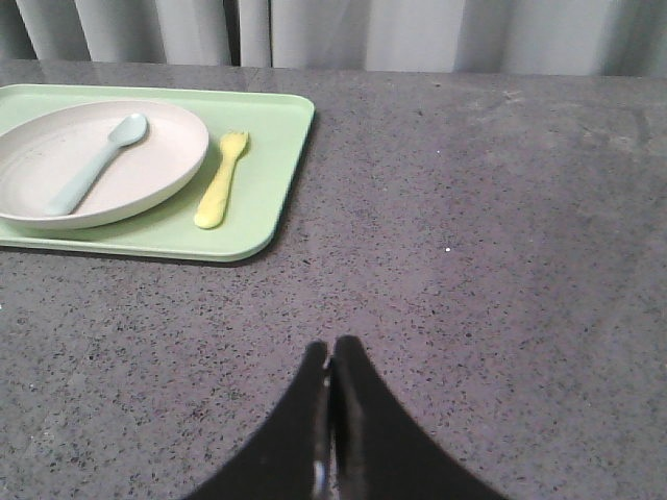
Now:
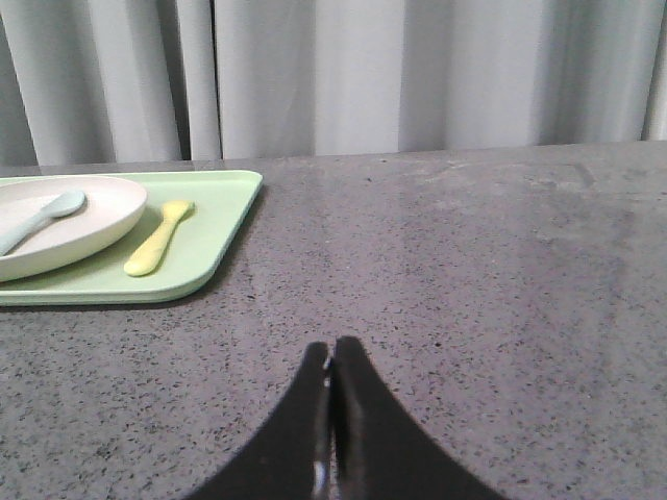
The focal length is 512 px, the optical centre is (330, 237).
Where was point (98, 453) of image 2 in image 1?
[194, 414]
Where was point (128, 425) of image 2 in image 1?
[214, 390]
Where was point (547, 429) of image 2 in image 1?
[548, 433]
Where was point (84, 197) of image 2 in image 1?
[147, 122]
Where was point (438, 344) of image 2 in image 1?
[468, 334]
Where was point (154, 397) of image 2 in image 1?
[232, 364]
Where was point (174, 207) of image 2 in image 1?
[232, 144]
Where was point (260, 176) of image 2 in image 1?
[312, 105]
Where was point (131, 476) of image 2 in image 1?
[221, 439]
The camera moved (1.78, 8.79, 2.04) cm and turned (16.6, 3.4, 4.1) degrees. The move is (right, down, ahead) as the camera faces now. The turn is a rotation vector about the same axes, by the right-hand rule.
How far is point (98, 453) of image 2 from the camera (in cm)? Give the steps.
Same point in image 1: (194, 414)
Lens distortion: small
Corrected for the turn = (194, 414) rotated by (-16.6, -3.4, -4.1) degrees = (156, 623)
Parallax in y = 623 - 453 = 170 px
Pixels from centre = 623 - 237 = 386 px
Depth = (focal length × move down - pixels from centre × move ahead) / parallax = (512 × 8.79 - 386 × 2.04) / 170 = (4500.48 - 787.44) / 170 = 3713.04 / 170 = 21.8 cm
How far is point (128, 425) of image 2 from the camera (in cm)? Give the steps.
Same point in image 1: (214, 390)
Lens distortion: small
Corrected for the turn = (214, 390) rotated by (-16.6, -3.4, -4.1) degrees = (180, 588)
Parallax in y = 588 - 425 = 163 px
Pixels from centre = 588 - 237 = 351 px
Depth = (focal length × move down - pixels from centre × move ahead) / parallax = (512 × 8.79 - 351 × 2.04) / 163 = (4500.48 - 716.04) / 163 = 3784.44 / 163 = 23.2 cm
